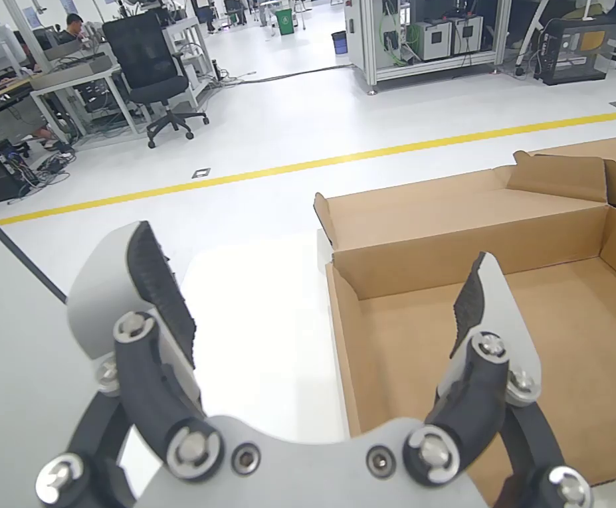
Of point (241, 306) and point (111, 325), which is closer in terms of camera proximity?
point (111, 325)

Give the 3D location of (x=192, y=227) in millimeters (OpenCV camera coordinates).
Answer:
(-667, -154, 1827)

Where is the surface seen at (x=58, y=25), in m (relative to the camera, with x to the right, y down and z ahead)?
(-3.188, -2.898, 3.685)

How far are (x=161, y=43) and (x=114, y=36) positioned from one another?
1.287 ft

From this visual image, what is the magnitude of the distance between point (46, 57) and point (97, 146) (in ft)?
3.938

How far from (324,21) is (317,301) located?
6.374 m

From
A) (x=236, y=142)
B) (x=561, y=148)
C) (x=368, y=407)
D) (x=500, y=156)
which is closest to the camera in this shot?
(x=368, y=407)

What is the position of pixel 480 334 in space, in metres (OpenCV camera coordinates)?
(0.046, 0.022, 0.085)

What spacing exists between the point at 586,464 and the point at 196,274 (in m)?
0.459

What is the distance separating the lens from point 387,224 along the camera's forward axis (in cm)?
40.3

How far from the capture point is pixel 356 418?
0.715 ft

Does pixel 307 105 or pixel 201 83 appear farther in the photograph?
pixel 201 83

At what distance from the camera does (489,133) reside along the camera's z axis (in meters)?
1.983

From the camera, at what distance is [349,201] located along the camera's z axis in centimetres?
57.1

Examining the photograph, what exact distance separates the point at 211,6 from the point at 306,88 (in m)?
3.757

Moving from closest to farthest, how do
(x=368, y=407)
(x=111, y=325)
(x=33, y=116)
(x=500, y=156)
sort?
(x=111, y=325), (x=368, y=407), (x=500, y=156), (x=33, y=116)

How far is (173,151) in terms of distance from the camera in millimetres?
2734

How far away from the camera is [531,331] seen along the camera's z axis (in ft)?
1.002

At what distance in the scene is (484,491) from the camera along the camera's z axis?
0.734 ft

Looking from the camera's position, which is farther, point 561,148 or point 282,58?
point 282,58

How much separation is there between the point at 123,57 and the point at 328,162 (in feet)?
7.292

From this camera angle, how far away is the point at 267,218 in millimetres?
1754

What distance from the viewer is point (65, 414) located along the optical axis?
0.515 meters
